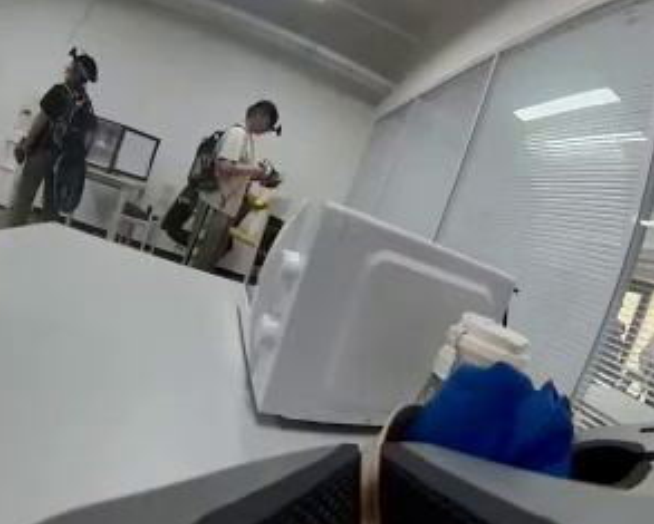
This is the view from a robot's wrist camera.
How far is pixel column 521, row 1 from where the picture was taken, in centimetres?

163.2 centimetres from the camera.

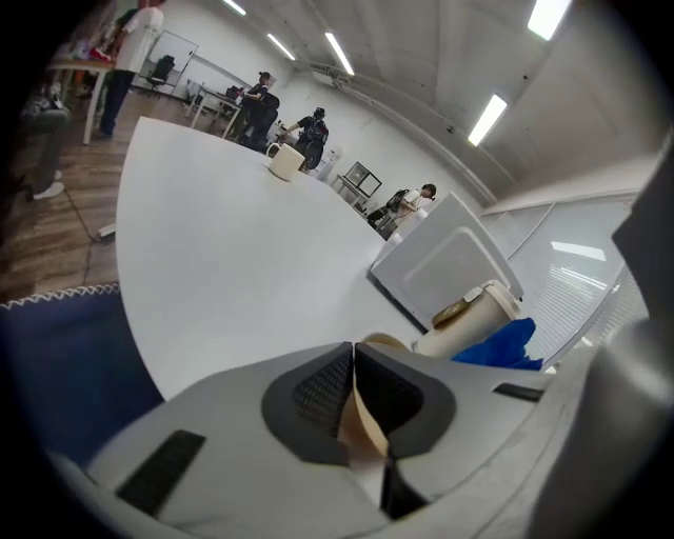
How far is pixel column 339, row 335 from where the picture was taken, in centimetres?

17.6 centimetres from the camera.

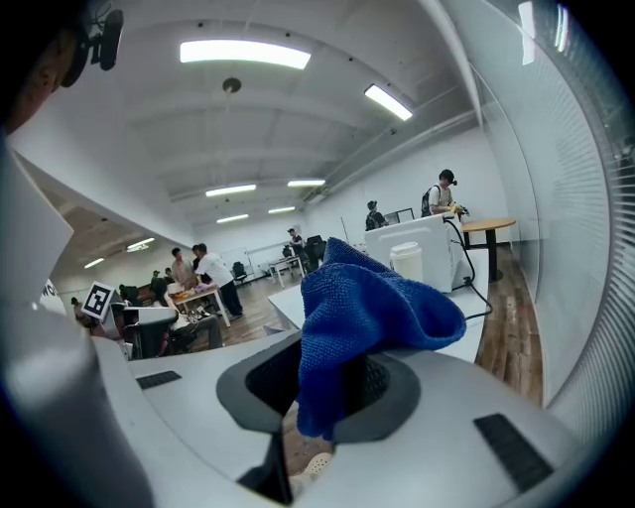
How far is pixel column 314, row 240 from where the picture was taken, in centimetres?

296.5 centimetres from the camera.

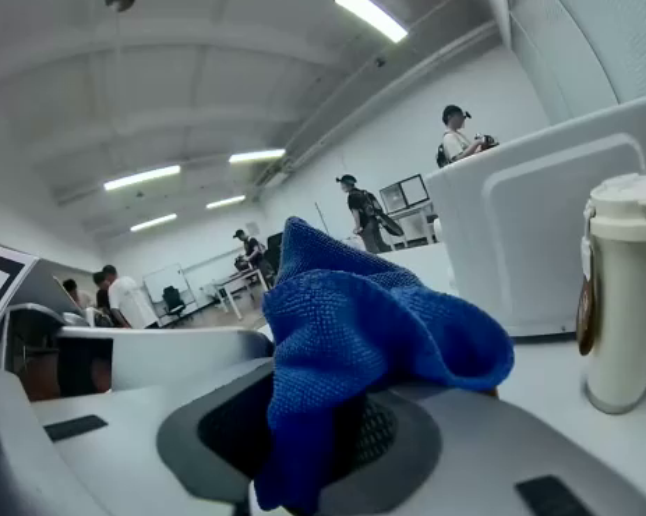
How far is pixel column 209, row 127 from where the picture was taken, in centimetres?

289.7 centimetres from the camera.

